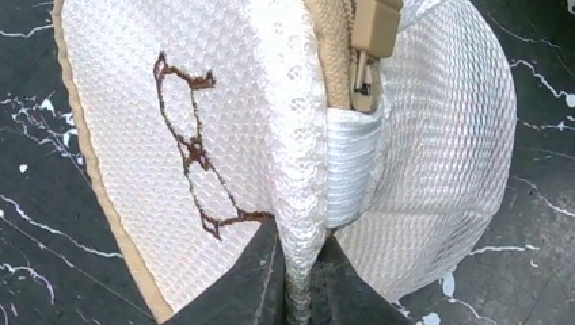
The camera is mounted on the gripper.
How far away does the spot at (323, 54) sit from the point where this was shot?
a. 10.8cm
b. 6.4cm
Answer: a
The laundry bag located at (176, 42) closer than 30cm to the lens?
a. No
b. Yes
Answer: b
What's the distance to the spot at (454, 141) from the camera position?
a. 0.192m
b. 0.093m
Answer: a
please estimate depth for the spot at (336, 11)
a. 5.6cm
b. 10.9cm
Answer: b
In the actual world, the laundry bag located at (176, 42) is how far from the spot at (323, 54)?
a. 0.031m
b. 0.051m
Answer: b
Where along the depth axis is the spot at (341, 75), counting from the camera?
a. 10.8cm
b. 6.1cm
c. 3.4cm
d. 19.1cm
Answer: a
